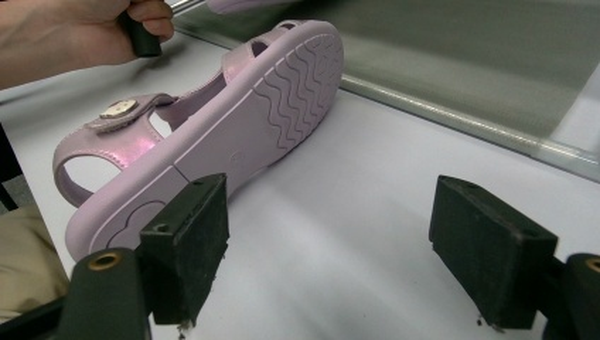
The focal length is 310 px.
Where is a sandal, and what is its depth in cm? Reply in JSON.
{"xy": [242, 119], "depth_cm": 14.5}
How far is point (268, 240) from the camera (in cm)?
15.6
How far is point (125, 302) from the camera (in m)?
0.051
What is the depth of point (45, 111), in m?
0.292
